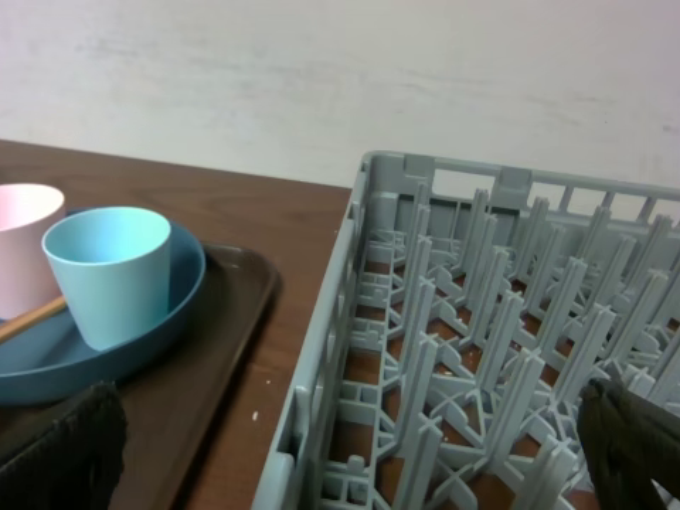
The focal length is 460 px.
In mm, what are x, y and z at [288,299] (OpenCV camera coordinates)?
(-45, 39, 404)

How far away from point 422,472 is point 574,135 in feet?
1.586

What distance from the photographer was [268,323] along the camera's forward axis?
376 millimetres

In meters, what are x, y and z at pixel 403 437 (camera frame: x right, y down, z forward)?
(0.037, 0.107, 0.270)

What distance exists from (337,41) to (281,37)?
6.8 cm

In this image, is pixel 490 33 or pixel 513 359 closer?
pixel 513 359

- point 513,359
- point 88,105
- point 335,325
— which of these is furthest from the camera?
point 88,105

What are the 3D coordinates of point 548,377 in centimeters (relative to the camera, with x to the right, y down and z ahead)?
(15.4, 9.0, 33.8)

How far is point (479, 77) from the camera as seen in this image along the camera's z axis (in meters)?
0.531

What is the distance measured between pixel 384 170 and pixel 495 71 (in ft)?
0.660

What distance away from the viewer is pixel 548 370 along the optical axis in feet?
1.135

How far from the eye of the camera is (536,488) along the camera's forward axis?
0.643 ft

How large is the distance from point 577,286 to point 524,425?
0.341 ft

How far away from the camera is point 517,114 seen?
544mm

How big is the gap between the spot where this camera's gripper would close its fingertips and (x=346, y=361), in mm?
242

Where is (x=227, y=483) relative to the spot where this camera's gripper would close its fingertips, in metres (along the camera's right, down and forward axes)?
(-0.063, 0.093, 0.160)

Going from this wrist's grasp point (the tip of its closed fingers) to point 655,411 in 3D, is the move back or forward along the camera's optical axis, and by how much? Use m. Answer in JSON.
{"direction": "back", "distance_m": 0.019}

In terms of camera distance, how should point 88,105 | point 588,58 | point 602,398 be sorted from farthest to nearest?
point 88,105, point 588,58, point 602,398

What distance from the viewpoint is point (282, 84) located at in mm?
570

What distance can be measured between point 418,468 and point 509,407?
73mm

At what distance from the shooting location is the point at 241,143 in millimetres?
616

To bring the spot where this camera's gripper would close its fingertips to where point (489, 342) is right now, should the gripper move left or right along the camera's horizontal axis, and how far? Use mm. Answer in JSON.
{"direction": "right", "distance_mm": 97}

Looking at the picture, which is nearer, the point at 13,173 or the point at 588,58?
the point at 588,58

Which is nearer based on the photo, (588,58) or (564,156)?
(588,58)

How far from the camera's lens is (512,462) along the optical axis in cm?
26.1

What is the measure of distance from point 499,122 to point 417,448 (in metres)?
0.459

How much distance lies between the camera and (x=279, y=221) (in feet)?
1.718
